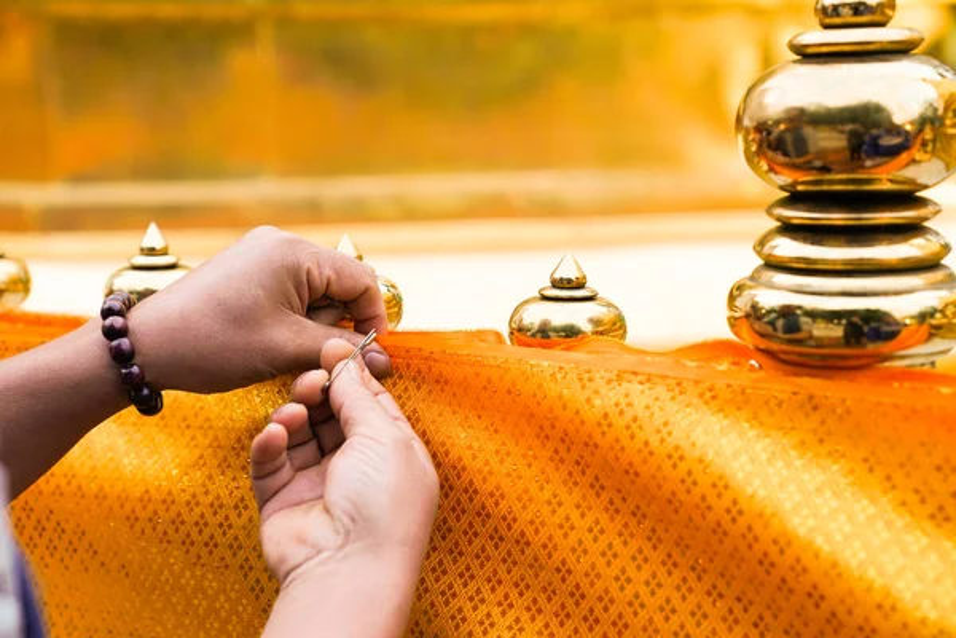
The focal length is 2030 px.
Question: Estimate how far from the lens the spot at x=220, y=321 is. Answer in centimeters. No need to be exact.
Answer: Roughly 110 centimetres.

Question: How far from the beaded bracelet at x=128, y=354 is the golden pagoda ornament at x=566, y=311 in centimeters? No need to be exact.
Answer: Roughly 24 centimetres.

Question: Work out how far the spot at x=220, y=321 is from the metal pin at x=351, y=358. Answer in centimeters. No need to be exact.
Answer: Roughly 8 centimetres.

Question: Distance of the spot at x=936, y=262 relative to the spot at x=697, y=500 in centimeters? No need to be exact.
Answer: Roughly 17 centimetres.

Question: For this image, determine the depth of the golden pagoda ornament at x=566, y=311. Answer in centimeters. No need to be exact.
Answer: Roughly 112 centimetres.

